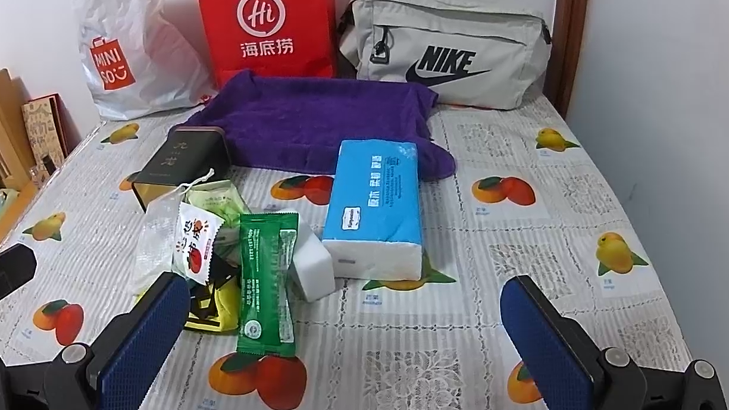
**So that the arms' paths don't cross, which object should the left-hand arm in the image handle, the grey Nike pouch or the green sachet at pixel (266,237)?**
the green sachet

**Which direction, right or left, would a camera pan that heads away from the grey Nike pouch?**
left

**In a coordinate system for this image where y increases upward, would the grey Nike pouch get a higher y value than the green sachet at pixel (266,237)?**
yes

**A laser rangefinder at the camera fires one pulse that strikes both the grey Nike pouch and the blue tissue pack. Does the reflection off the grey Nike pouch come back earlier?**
no

